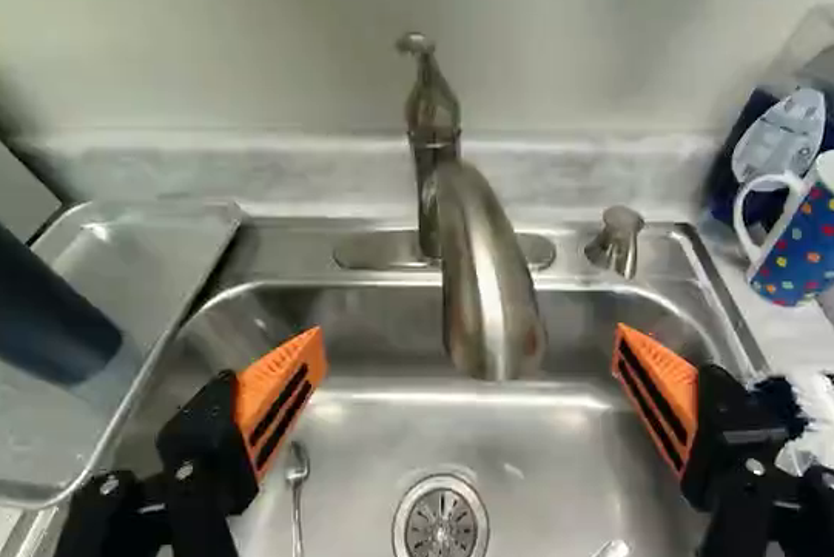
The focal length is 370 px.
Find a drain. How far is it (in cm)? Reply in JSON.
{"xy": [440, 531], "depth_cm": 44.1}
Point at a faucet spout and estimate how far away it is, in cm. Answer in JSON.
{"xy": [486, 284], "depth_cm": 17.0}
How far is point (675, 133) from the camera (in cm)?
43.1
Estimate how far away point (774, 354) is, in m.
0.35
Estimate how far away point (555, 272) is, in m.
0.42
